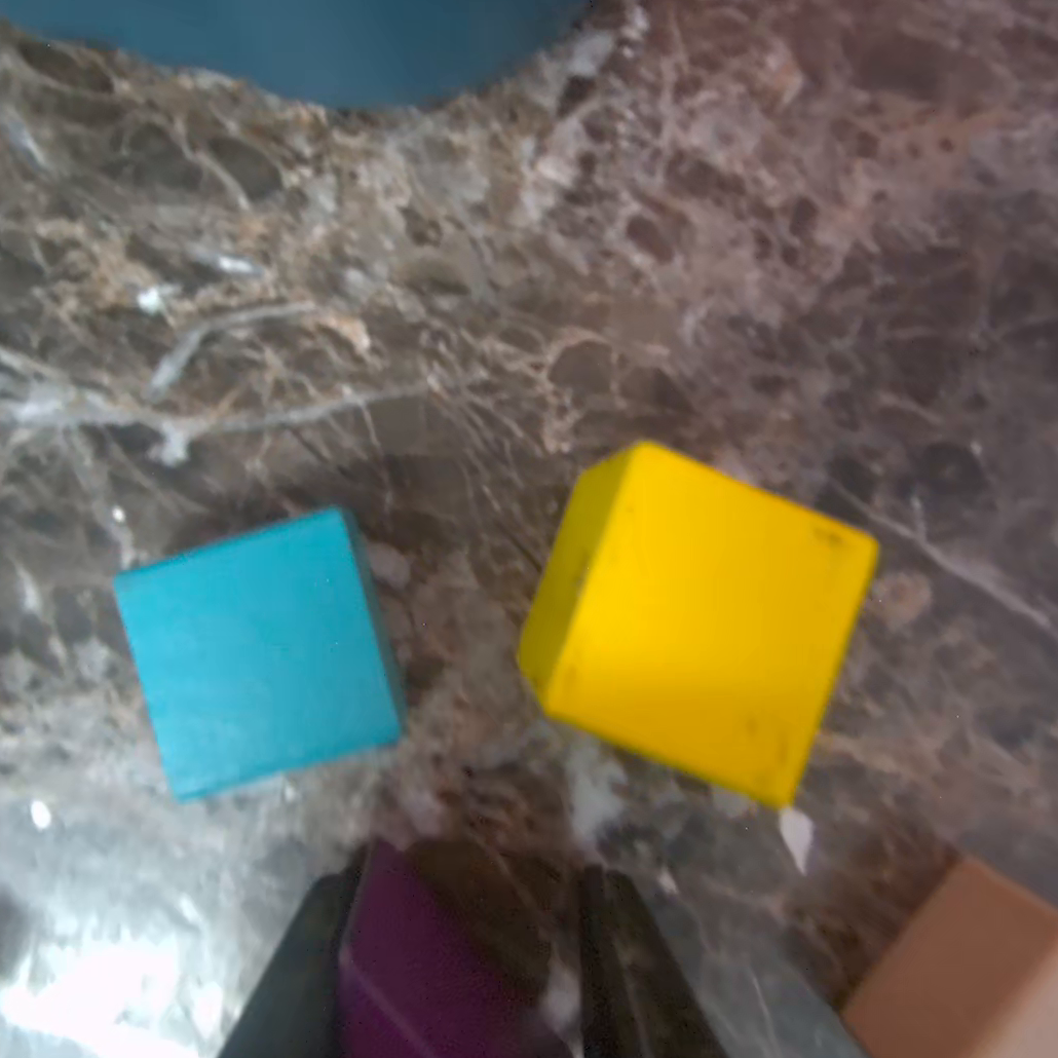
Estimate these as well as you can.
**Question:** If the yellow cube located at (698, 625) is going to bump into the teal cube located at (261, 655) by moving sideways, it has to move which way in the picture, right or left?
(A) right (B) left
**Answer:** B

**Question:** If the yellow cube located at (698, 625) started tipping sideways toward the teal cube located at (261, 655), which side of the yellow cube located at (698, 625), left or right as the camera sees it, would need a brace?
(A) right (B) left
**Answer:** B

